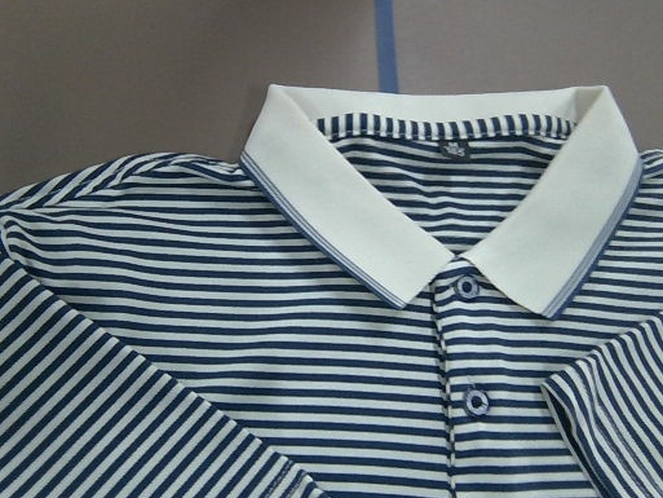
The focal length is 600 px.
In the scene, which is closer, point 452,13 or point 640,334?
point 640,334

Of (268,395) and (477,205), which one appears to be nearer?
(268,395)

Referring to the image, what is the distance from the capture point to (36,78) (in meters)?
0.288

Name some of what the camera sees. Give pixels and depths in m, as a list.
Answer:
- button placket (477,401): 0.262 m
- collar (339,206): 0.280 m

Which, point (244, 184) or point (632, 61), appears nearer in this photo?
point (244, 184)

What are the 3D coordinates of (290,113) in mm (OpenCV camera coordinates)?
(-20, -65, 286)

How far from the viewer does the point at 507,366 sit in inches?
10.70

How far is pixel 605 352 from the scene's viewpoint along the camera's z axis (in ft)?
0.930

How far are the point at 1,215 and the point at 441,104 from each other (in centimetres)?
21.7

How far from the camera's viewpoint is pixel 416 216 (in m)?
0.294

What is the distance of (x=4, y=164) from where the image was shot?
26.9cm

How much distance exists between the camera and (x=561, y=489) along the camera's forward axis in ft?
0.837

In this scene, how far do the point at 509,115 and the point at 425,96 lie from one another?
0.148 ft

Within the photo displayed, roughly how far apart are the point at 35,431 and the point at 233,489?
0.261ft

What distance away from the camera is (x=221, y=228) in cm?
27.3

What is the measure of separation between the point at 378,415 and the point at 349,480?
28 mm

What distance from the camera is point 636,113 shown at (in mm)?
341

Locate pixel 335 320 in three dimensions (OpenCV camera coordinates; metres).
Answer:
(0.002, 0.031, 0.267)
